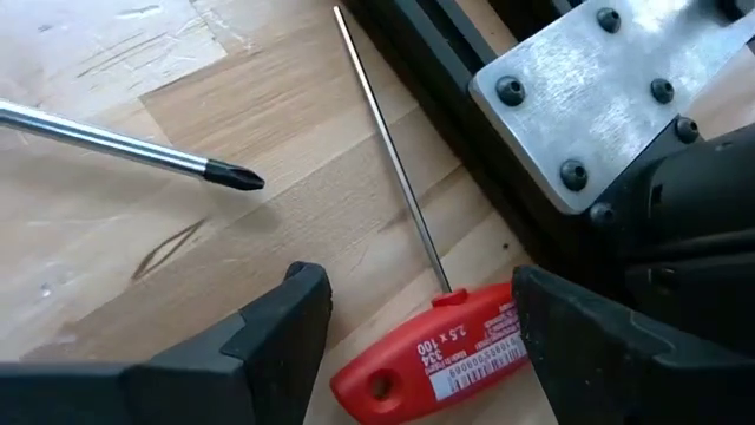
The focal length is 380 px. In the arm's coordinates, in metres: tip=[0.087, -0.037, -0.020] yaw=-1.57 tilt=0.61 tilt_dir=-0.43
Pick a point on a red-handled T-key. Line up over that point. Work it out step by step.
Red-handled T-key: at (442, 347)
Where the gripper would land: (418, 278)
Offset right in the image ≈ 0.002 m
Offset up in the image ≈ -0.017 m
Image right, in the arm's axes = (cos(yaw), sin(yaw)) = (cos(-1.57), sin(-1.57)) = (0.001, -1.000)
Image up, in the arm's axes = (-sin(yaw), cos(yaw)) = (1.000, 0.001)
Move = offset right × image right + offset up × image up = 0.002 × (0.001, -1.000) + (-0.017) × (1.000, 0.001) = (-0.017, -0.002) m
Target = tip + move = (0.087, -0.037) + (-0.017, -0.002) = (0.070, -0.039) m
Distance to move = √((-0.017)² + (-0.002)²) = 0.017 m
Lined up already (within 0.02 m)? 0.017 < 0.02, so yes
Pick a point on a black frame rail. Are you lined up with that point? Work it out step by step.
Black frame rail: at (459, 106)
Where the gripper would land: (418, 278)
Offset right in the image ≈ 0.012 m
Offset up in the image ≈ 0.053 m
Image right, in the arm's axes = (cos(yaw), sin(yaw)) = (cos(-1.57), sin(-1.57)) = (0.001, -1.000)
Image up, in the arm's axes = (-sin(yaw), cos(yaw)) = (1.000, 0.001)
Move = offset right × image right + offset up × image up = 0.012 × (0.001, -1.000) + 0.053 × (1.000, 0.001) = (0.053, -0.012) m
Target = tip + move = (0.087, -0.037) + (0.053, -0.012) = (0.140, -0.049) m
Distance to move = √(0.053² + (-0.012)²) = 0.054 m
Lined up (within 0.02 m)? 0.054 ≥ 0.02, so no
